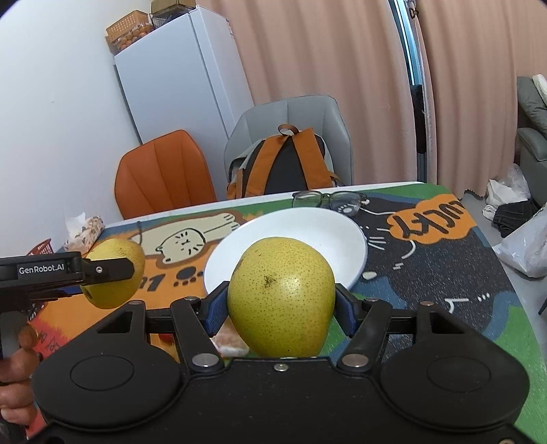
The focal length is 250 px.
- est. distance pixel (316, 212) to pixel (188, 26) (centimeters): 107
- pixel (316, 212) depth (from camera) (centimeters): 37
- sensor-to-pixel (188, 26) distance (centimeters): 82
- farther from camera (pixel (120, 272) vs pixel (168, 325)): pixel (120, 272)
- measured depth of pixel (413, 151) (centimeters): 142
